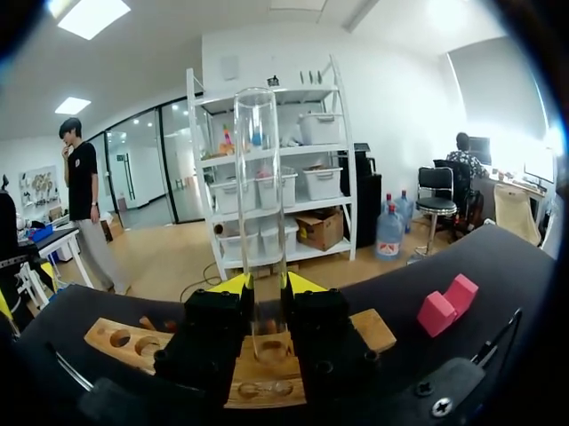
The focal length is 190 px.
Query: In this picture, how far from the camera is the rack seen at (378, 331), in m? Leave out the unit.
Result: 0.08
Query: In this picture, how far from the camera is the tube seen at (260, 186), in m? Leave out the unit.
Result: 0.10
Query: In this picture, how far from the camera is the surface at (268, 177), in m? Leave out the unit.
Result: 0.10
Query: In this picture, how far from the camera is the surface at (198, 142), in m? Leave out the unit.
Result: 1.21
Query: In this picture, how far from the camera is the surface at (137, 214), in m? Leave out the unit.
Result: 3.52
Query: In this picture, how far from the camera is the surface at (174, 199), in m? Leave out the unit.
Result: 3.19
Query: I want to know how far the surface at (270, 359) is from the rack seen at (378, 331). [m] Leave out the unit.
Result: 0.07
